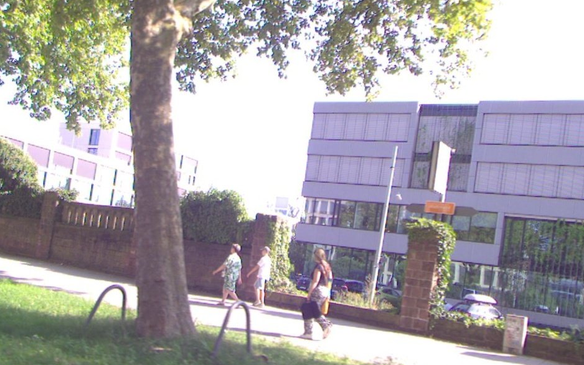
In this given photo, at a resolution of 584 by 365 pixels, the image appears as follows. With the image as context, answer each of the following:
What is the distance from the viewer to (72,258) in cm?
2147

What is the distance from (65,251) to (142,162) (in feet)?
50.0

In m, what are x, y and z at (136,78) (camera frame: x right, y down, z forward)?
(-2.07, -1.31, 8.26)

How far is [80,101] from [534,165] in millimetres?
35924

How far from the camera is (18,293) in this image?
36.9 ft

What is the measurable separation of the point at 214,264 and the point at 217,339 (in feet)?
34.6

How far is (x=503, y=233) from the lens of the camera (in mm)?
48067

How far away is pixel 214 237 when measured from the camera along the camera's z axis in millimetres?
18772

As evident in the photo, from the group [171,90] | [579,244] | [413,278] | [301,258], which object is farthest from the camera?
[301,258]

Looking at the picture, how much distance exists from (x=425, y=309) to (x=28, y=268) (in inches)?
452

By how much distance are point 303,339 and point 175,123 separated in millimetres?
4916

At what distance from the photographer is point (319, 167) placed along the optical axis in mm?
56397

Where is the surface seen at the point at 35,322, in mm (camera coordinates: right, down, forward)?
(-3416, 1781, 7912)

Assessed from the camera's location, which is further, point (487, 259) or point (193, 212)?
point (487, 259)

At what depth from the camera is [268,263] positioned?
53.4 ft

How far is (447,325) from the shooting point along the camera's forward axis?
14.7 m

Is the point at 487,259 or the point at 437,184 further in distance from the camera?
the point at 487,259

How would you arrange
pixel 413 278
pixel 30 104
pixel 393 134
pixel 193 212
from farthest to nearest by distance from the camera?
1. pixel 393 134
2. pixel 30 104
3. pixel 193 212
4. pixel 413 278

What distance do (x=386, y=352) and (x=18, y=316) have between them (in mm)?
6269

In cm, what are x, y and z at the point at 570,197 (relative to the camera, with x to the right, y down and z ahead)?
(2039, 117, 4589)

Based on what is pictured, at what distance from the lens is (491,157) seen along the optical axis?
49.1 meters

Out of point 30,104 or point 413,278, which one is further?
point 30,104

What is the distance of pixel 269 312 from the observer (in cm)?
1525
